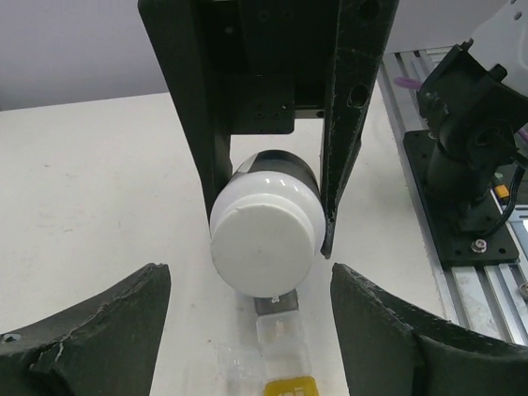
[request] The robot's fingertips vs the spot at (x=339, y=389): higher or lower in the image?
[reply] higher
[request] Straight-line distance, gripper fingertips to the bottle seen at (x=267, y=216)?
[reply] 29 millimetres
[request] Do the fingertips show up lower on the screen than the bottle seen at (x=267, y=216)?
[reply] yes
